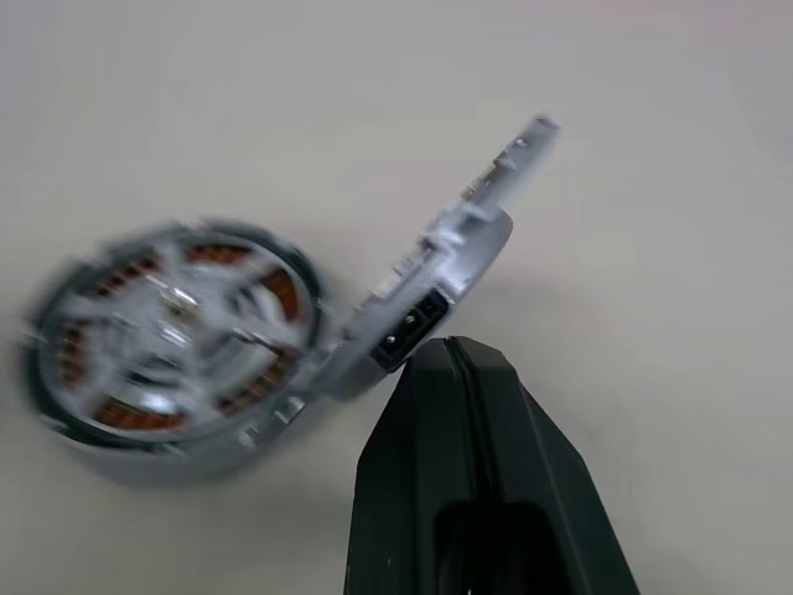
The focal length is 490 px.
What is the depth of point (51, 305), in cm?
15.4
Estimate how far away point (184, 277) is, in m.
0.160
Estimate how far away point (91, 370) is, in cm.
14.2
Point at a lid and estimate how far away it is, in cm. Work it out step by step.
Pixel: (403, 312)
Opposite edges: (417, 245), (468, 290)
Apparent span = sqrt((468 - 417)**2 + (290 - 245)**2) = 68 px
Real span ~ 1.3 cm
Depth = focal length * real span / apparent span = 490 * 1.3 / 68 = 9.4 cm
